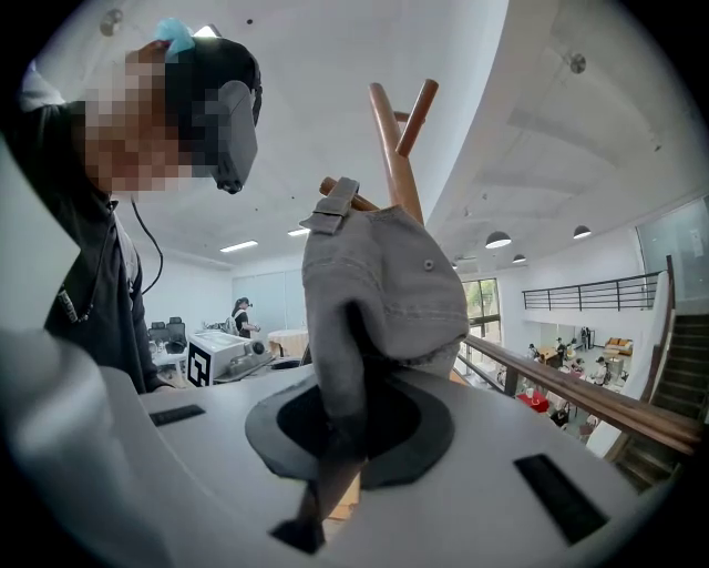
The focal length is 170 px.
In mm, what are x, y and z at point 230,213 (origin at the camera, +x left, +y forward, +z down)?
(2884, 3195, -1532)

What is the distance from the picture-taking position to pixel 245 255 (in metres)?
4.470

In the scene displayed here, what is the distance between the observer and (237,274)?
4.481 m

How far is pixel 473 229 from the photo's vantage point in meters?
4.348

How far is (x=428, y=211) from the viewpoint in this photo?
5.073ft

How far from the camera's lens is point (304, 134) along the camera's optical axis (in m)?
1.788

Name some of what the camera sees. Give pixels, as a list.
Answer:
- grey cap (389,279)
- peg (417,115)
- coat stand (396,139)

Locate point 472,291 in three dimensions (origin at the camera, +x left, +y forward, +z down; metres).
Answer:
(-4.501, 5.778, 0.427)

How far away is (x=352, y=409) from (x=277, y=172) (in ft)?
10.730

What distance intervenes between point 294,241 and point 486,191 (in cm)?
465.3

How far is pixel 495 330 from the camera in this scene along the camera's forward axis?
17.722 ft

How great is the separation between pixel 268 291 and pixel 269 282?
0.241 metres

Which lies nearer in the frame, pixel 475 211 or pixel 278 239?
pixel 475 211

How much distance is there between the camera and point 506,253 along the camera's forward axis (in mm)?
4886

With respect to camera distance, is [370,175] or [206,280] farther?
[206,280]

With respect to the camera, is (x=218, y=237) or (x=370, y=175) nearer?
(x=370, y=175)

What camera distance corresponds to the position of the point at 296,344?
3.100 m

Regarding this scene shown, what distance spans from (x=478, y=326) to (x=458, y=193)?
6.416m
